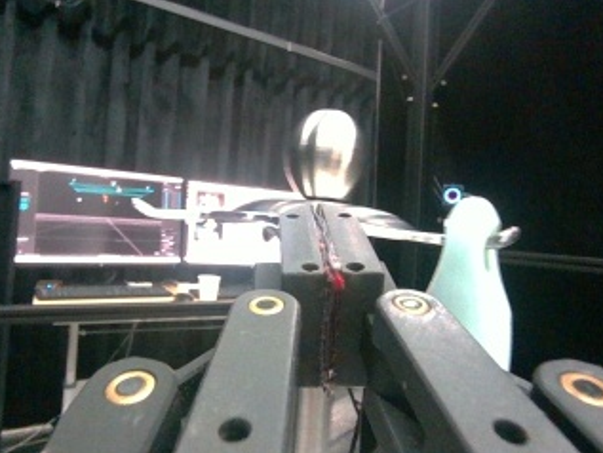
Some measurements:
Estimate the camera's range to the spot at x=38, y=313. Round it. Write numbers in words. three feet
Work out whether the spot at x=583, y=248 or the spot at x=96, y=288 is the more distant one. the spot at x=96, y=288
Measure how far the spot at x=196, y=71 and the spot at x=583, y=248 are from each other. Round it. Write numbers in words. six feet
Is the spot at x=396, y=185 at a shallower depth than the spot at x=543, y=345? no
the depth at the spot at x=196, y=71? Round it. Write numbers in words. seven feet
